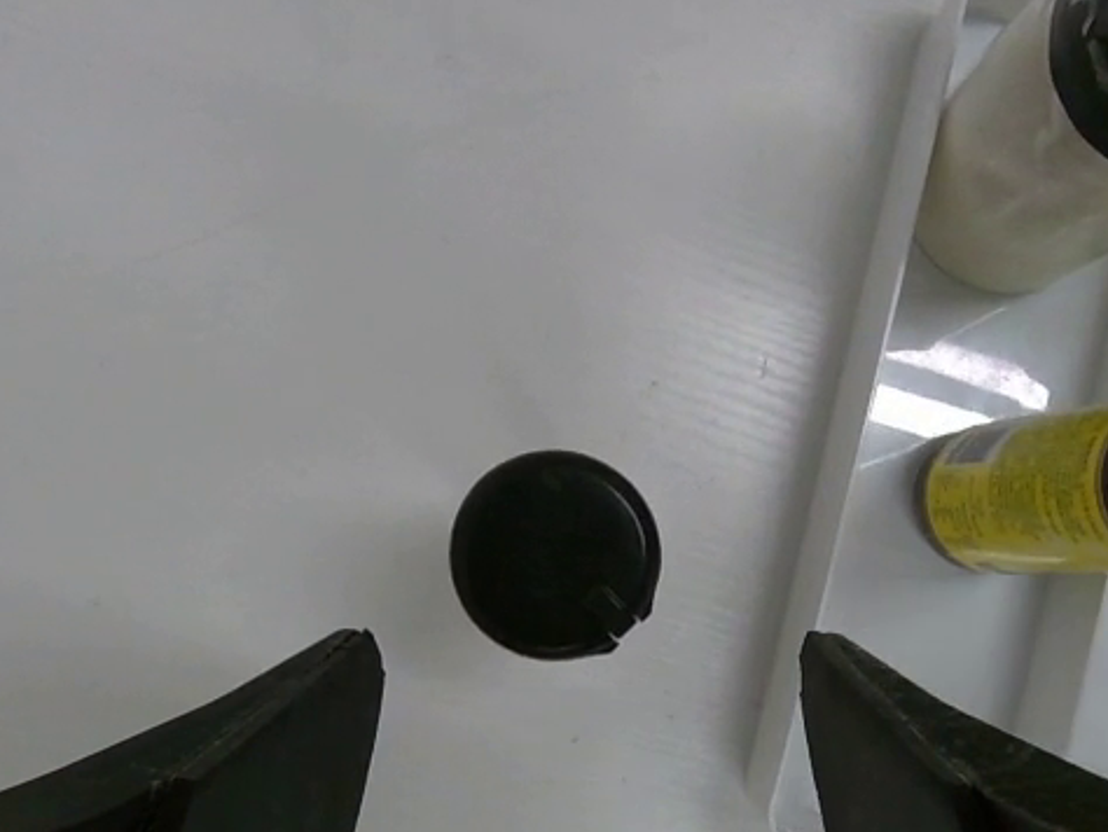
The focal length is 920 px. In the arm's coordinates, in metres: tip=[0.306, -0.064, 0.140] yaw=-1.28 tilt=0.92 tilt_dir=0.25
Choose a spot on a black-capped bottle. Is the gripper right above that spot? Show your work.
Black-capped bottle: at (555, 555)
Going straight down, the gripper lands at: (585, 638)
Offset right in the picture ≈ -0.006 m
Offset up in the picture ≈ 0.015 m
Picture right, in the arm's axes = (cos(yaw), sin(yaw)) = (cos(-1.28), sin(-1.28)) = (0.287, -0.958)
Picture up, in the arm's axes = (-sin(yaw), cos(yaw)) = (0.958, 0.287)
Move = offset right * picture right + offset up * picture up = -0.006 * (0.287, -0.958) + 0.015 * (0.958, 0.287) = (0.013, 0.010) m
New position = tip + move = (0.306, -0.064) + (0.013, 0.010) = (0.319, -0.054) m
Length of the move = sqrt(0.013^2 + 0.010^2) = 0.016 m
Lined up (within 0.02 m)? 0.016 < 0.02, so yes
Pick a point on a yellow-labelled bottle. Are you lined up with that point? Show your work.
Yellow-labelled bottle: at (1039, 491)
Going straight down, the gripper lands at: (585, 638)
Offset right in the picture ≈ 0.103 m
Offset up in the picture ≈ 0.030 m
Picture right, in the arm's axes = (cos(yaw), sin(yaw)) = (cos(-1.28), sin(-1.28)) = (0.287, -0.958)
Picture up, in the arm's axes = (-sin(yaw), cos(yaw)) = (0.958, 0.287)
Move = offset right * picture right + offset up * picture up = 0.103 * (0.287, -0.958) + 0.030 * (0.958, 0.287) = (0.058, -0.090) m
New position = tip + move = (0.306, -0.064) + (0.058, -0.090) = (0.364, -0.154) m
Length of the move = sqrt(0.058^2 + (-0.090)^2) = 0.107 m
Lined up (within 0.02 m)? 0.107 >= 0.02, so no
